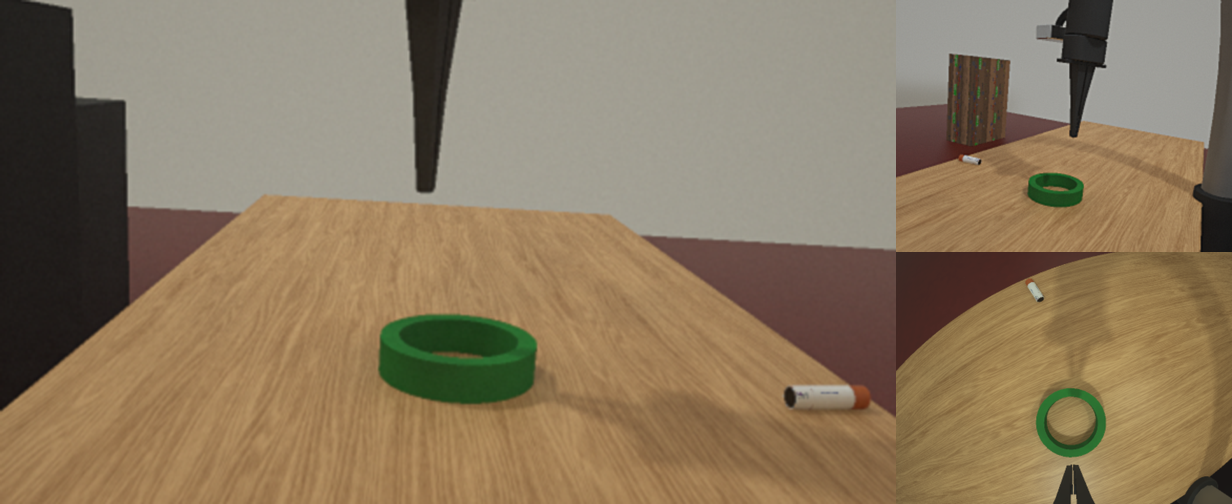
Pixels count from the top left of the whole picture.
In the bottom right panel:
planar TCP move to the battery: 0.062 metres to the left and 0.241 metres up.
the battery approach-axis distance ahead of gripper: 0.103 metres.
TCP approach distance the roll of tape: 0.096 metres.
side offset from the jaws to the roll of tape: 0.007 metres to the left.
